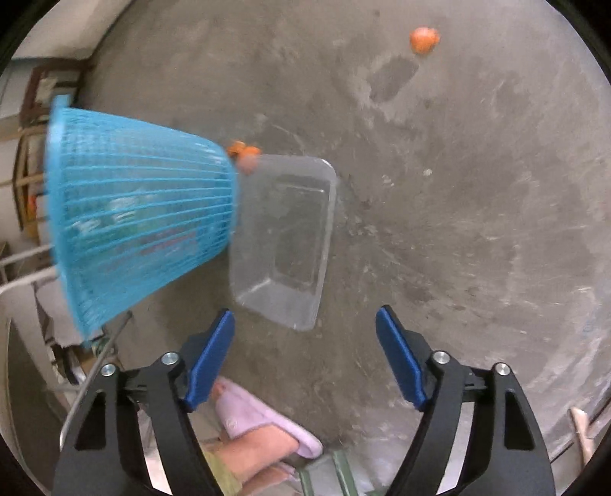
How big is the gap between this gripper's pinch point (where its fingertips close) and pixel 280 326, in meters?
0.182

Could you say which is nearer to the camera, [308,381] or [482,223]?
[482,223]

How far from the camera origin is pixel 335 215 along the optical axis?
226 millimetres

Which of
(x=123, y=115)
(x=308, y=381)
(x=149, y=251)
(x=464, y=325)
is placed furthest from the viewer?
(x=123, y=115)

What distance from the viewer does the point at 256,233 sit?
0.890ft

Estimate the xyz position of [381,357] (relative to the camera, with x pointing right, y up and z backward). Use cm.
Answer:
(9.0, -12.1, -24.3)

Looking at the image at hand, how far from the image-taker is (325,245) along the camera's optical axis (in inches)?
9.44

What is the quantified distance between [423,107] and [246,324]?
34.7cm

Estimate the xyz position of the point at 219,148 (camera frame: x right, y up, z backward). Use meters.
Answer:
(-0.095, 0.118, -0.234)

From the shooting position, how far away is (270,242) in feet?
0.881

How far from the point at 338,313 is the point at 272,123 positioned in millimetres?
223

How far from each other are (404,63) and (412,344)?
0.232m

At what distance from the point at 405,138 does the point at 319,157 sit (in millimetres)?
85

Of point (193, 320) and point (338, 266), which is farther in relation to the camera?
point (193, 320)

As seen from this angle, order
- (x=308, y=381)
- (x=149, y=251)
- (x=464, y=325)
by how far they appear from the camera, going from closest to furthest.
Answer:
(x=149, y=251), (x=464, y=325), (x=308, y=381)

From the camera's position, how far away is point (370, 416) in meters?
0.276

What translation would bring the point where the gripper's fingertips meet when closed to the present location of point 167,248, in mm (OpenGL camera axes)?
(-116, 40, -47)

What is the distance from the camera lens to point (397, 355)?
8.9cm

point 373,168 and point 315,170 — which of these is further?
point 315,170

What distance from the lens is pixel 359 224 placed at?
21.8 centimetres

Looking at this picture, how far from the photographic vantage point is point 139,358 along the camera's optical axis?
70.9 cm

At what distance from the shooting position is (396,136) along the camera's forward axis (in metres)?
0.180

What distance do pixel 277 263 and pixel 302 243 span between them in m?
0.042

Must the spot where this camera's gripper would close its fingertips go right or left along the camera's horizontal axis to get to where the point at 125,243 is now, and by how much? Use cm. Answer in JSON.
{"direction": "left", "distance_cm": 12.5}

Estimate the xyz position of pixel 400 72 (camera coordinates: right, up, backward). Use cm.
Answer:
(9.0, 16.8, -15.7)

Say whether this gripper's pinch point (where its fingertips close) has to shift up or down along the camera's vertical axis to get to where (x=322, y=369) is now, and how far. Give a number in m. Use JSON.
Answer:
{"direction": "down", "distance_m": 0.120}

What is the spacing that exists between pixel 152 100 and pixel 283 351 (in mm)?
511
